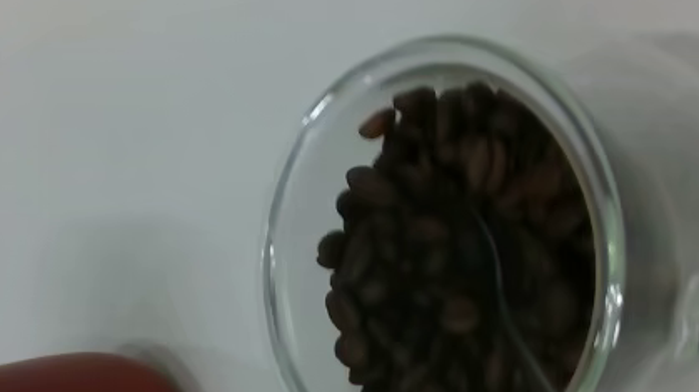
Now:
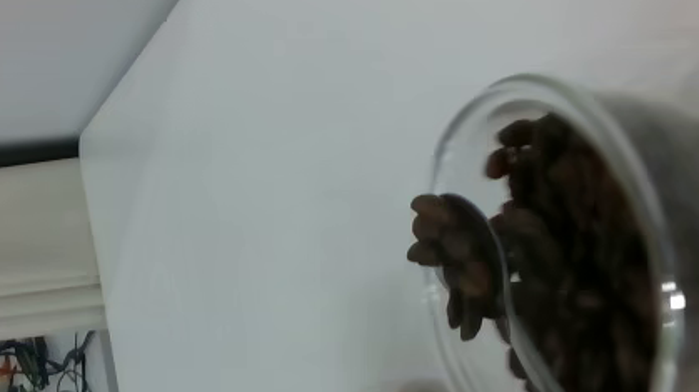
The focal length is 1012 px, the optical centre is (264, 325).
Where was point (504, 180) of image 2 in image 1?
[380, 142]
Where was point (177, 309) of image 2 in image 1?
out of view
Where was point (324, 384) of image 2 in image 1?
[15, 328]
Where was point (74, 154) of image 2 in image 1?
out of view
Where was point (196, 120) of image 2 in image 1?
out of view
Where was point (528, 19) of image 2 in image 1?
out of view
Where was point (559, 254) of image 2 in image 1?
[435, 240]
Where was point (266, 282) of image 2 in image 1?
out of view
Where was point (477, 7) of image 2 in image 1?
out of view
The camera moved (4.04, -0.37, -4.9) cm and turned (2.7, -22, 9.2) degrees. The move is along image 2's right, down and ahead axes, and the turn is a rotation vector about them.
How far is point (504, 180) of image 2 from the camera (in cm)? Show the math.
Match in image 1: (380, 142)
Lens distortion: small
With the camera's turn undone = (380, 142) rotated by (-2.7, 22, -9.2) degrees = (777, 120)
Disparity in x = 777 - 504 = 273 px
Pixels from centre = 777 - 264 = 513 px
Depth = (focal length * move right - pixels from centre * move ahead) / disparity = (1012 * 4.04 - 513 * (-4.9)) / 273 = (4088.48 - (-2513.7)) / 273 = 6602.18 / 273 = 24.2 cm
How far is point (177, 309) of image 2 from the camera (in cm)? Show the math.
Match in image 1: out of view, so can't triangulate
Depth ≈ 76.3 cm
